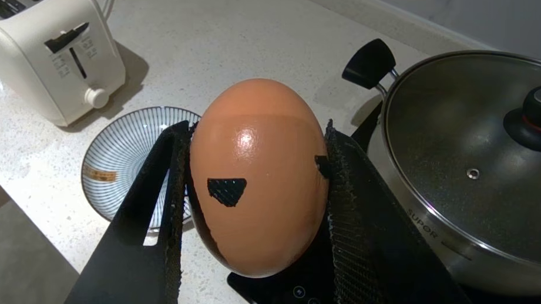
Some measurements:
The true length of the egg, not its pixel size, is 2 in.
